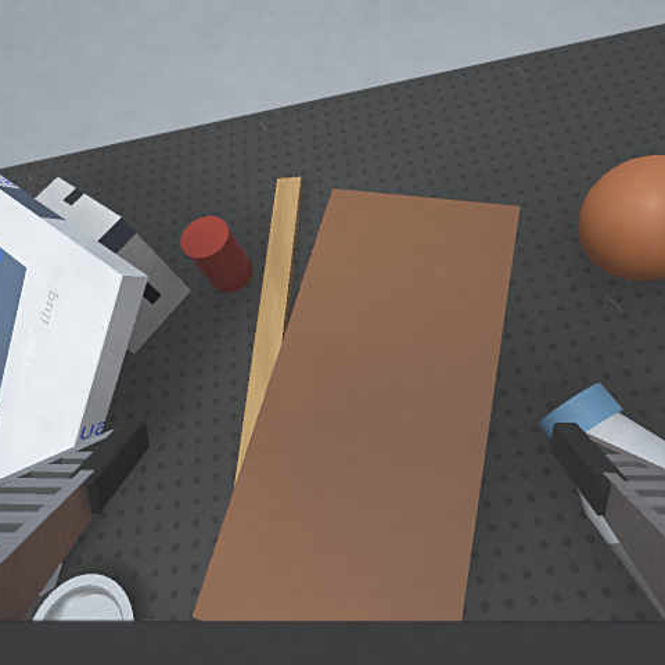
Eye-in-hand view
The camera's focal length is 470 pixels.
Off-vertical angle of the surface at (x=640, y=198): 60°
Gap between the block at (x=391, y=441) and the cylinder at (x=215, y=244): 3 inches
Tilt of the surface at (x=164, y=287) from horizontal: 90°
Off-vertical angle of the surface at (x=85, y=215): 90°
